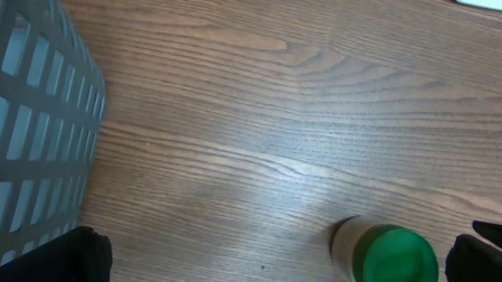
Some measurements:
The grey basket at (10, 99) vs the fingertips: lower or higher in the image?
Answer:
Higher
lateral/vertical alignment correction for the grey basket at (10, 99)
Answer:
4.4 in to the left; 0.5 in up
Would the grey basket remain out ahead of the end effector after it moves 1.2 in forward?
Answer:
Yes
